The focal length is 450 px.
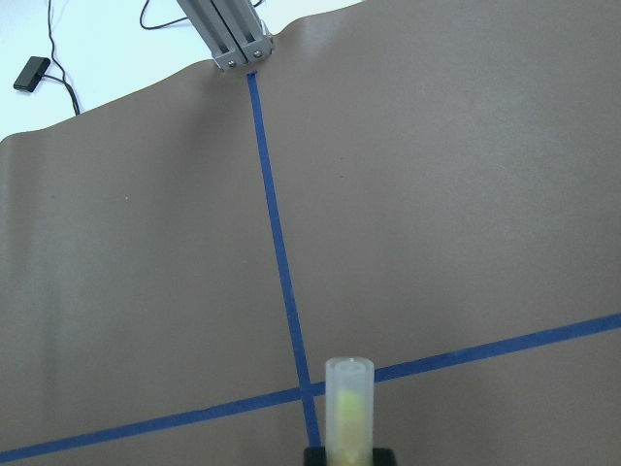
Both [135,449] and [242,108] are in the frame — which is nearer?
[135,449]

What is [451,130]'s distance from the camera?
41.8 centimetres

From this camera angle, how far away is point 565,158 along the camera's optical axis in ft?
1.234

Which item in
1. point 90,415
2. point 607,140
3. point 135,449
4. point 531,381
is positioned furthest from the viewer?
point 90,415

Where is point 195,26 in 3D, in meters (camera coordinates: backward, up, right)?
(-0.473, 0.217, -0.122)

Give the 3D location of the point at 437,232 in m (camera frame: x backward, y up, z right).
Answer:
(-0.386, -0.001, 0.109)

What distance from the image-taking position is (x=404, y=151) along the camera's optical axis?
1.395ft

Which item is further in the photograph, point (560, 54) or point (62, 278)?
point (62, 278)

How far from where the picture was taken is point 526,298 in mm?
345

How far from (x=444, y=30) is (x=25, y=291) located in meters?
0.540

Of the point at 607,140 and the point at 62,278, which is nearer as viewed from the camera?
the point at 607,140

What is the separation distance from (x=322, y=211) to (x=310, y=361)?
0.139 metres

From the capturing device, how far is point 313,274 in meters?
0.407

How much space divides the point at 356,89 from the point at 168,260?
0.867 feet

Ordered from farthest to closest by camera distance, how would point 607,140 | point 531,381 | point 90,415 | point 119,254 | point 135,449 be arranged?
point 119,254
point 90,415
point 135,449
point 607,140
point 531,381

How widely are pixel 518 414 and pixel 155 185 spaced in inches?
16.33

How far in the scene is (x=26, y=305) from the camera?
0.499 metres

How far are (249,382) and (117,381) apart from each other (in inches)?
5.46

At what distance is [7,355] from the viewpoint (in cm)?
48.1

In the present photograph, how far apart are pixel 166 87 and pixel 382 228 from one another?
33.9 cm

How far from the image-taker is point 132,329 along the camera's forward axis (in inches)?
17.51

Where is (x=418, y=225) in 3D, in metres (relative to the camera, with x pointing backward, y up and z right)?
(-0.394, 0.005, 0.095)

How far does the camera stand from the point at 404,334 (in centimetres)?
36.3
